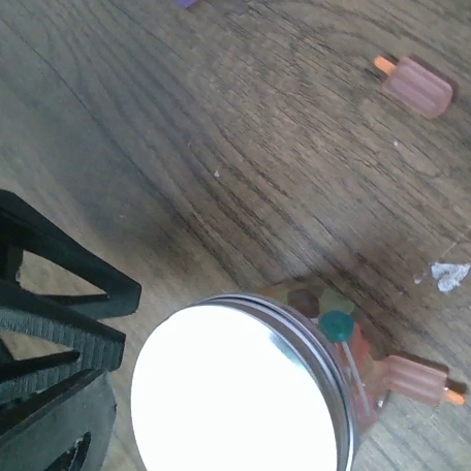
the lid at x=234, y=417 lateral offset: Left 20 mm.
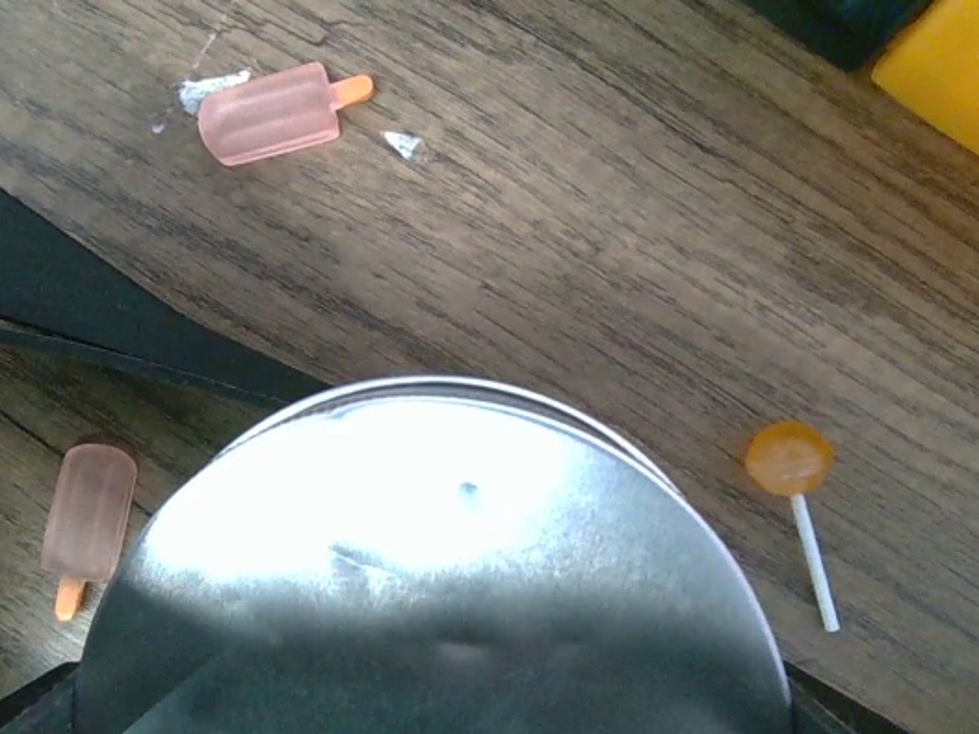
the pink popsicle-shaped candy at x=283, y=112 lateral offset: Left 28 mm.
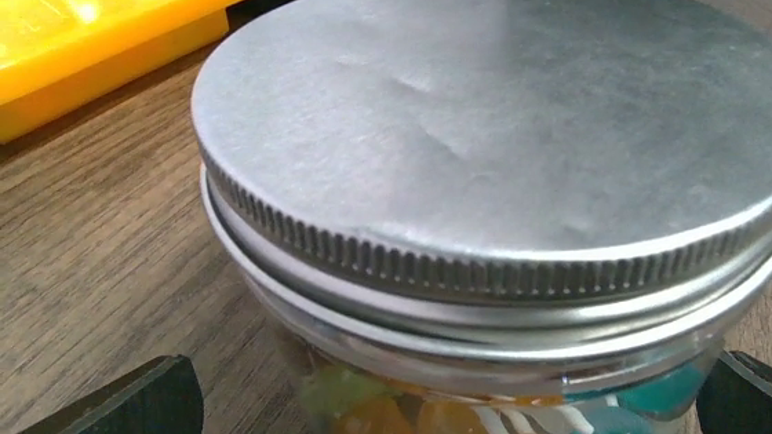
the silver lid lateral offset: Right 2 mm.
